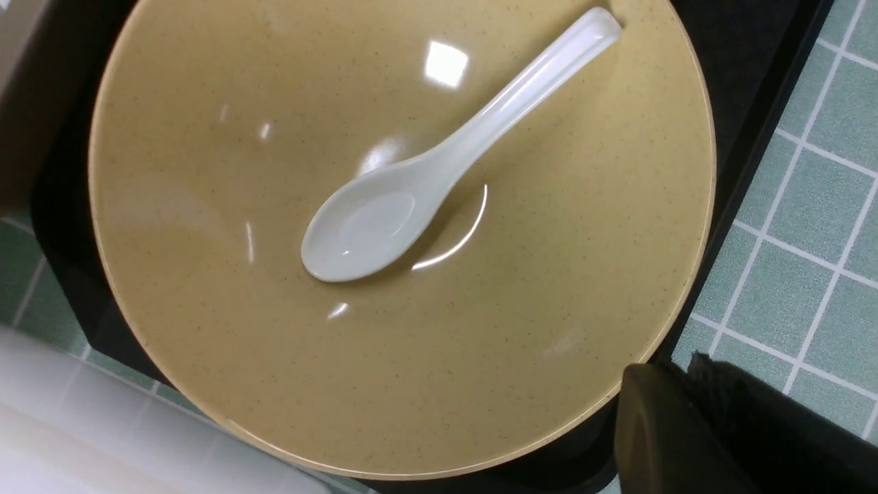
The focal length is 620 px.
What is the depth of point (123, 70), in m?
0.23
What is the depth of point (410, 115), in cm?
29.2
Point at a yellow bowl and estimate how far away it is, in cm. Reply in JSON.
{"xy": [205, 205], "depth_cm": 26.1}
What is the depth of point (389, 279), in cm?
28.8
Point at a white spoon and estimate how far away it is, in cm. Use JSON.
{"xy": [439, 165], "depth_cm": 26.8}
